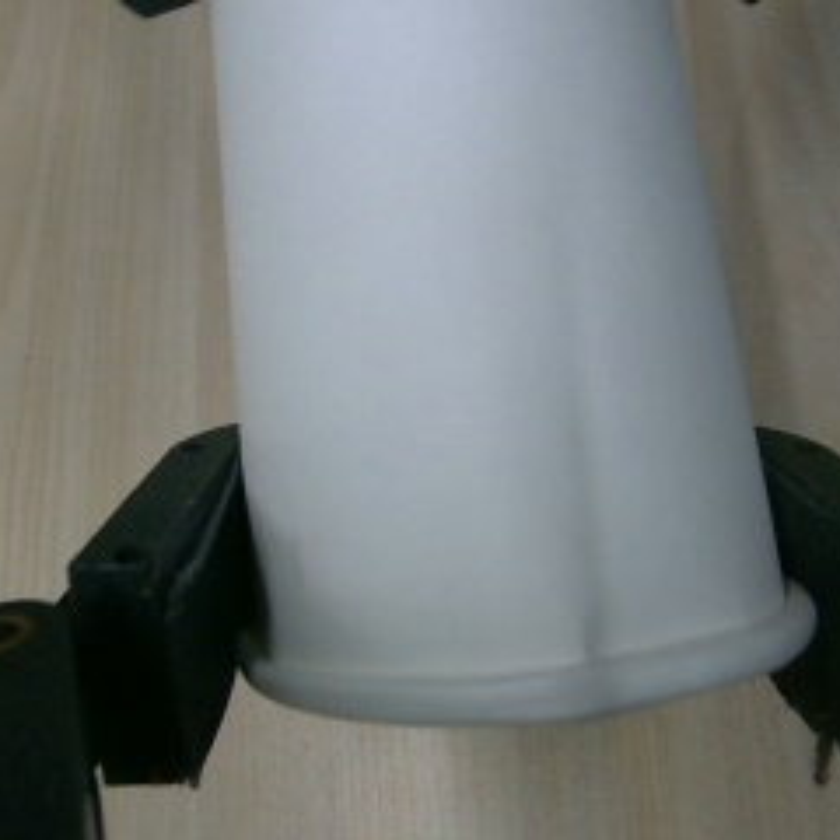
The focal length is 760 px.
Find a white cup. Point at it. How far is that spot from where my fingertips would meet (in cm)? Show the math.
Where the fingertips would meet: pixel (499, 464), depth ≈ 11.2 cm
White cup: pixel (509, 516), depth ≈ 6.1 cm
Forward = object depth − fingertip depth = 6.1 − 11.2 = -5.1 cm
Right of the fingertips ≈ -0.4 cm
Down from the fingertips ≈ 0.1 cm
Total distance = √(forward² + right² + down²) = √((-5.1)² + (-0.4)² + 0.1²) = 5.1 cm
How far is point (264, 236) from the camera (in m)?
0.07
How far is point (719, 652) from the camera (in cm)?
6.2
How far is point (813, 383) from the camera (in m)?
0.14
